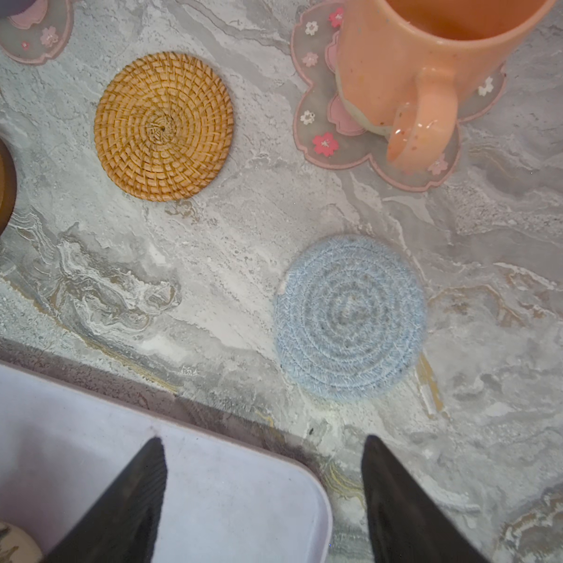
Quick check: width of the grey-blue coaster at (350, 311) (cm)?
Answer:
10.5cm
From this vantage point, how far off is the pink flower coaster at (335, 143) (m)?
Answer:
0.231m
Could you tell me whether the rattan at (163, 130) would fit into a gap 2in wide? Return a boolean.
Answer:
False
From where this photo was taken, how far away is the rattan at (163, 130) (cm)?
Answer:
23.9cm
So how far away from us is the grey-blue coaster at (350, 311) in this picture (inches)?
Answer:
8.7in
